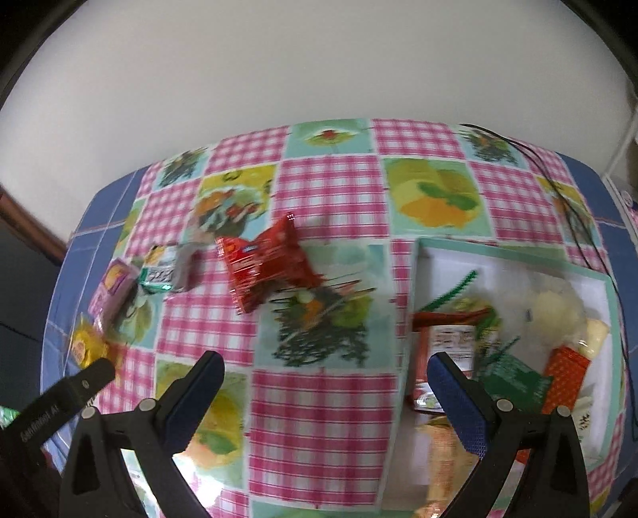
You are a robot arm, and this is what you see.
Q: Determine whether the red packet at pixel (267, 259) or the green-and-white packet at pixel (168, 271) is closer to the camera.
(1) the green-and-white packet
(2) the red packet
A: 2
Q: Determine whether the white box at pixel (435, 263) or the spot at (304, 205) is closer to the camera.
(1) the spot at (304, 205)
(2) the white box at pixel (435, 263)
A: 2
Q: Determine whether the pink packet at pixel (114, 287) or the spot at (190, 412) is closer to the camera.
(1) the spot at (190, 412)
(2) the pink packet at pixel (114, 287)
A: 1
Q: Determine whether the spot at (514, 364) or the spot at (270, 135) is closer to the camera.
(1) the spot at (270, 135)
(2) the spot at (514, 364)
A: 2
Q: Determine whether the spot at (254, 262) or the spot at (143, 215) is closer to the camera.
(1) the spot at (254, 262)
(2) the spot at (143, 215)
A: 1
